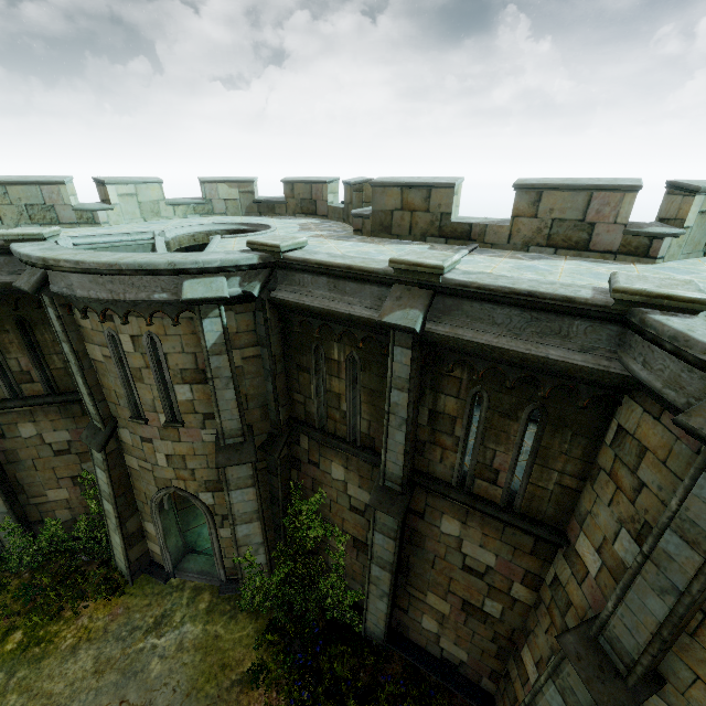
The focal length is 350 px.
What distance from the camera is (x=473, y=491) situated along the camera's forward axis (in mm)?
7398

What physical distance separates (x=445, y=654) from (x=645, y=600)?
6.94m

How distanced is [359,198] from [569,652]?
36.8ft

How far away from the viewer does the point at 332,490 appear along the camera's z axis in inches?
384

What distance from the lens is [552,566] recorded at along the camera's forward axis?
6.92m

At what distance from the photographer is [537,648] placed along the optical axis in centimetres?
717

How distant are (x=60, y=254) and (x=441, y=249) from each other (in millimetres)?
8401

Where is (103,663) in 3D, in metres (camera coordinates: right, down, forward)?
(-6.79, 8.44, 9.59)

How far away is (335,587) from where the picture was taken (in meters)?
11.0

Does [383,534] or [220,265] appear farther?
[383,534]

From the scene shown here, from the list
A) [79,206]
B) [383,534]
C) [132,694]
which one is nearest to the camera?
[383,534]

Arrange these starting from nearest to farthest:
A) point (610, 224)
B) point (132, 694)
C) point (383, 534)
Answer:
point (610, 224) → point (383, 534) → point (132, 694)

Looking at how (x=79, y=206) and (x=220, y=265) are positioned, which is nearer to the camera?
(x=220, y=265)

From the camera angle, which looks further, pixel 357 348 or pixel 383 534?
pixel 383 534

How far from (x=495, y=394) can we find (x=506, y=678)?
7259 millimetres

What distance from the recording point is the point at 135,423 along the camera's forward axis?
9391 mm

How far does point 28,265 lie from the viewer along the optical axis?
25.6ft

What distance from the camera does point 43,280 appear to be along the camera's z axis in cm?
764

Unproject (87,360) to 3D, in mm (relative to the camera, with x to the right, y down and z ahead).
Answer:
(-6682, 181, 8891)

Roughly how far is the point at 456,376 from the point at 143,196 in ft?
44.3

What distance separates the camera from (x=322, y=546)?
424 inches

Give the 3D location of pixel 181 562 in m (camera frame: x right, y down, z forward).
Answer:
(-5.79, 7.06, 11.92)

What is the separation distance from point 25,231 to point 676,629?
14.1 m
